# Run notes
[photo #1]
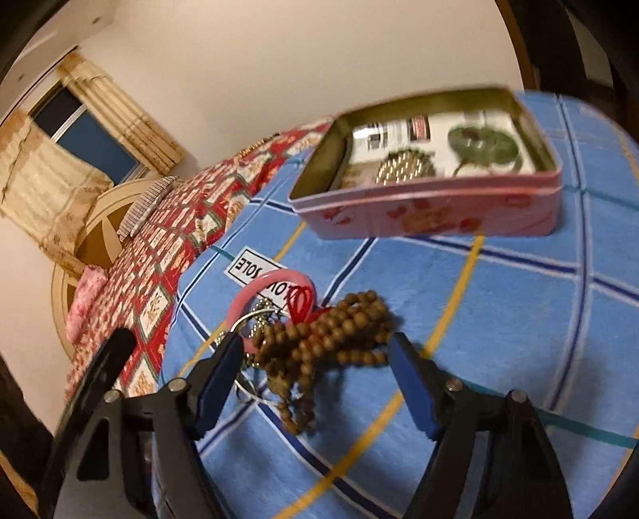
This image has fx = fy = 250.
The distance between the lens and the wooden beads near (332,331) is 4.9in.
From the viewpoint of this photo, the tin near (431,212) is 5.3in away.
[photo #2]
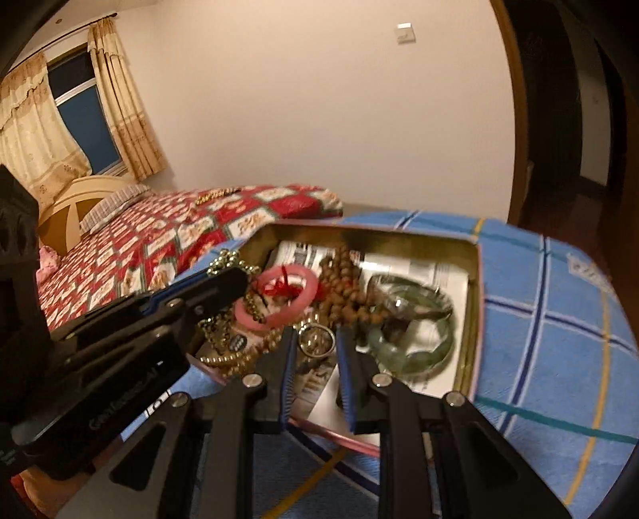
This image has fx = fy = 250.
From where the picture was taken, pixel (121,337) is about 3.1in away.
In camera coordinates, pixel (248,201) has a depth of 19.2in.
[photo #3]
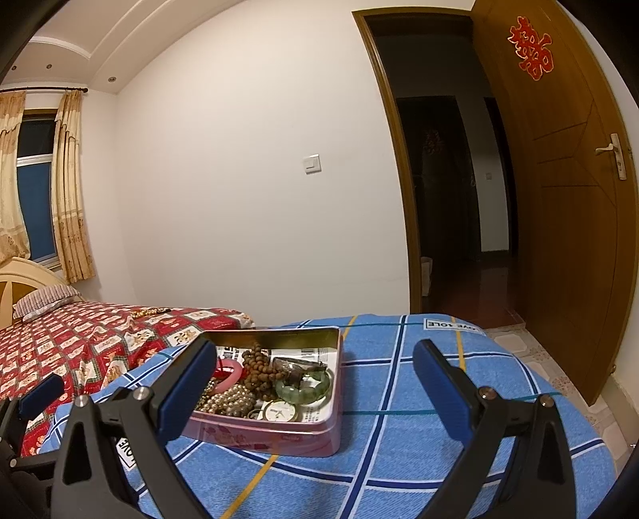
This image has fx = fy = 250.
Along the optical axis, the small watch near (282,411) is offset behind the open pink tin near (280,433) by 2.0in.
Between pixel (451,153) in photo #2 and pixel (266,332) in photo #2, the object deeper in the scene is pixel (451,153) in photo #2.
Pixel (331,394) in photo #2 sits 5.6in from the camera.
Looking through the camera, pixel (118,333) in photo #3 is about 18.1in away.
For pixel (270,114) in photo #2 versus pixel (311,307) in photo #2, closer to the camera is pixel (311,307) in photo #2.
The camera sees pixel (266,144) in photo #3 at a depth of 49.2in.
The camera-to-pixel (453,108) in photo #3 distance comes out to 81.1in.
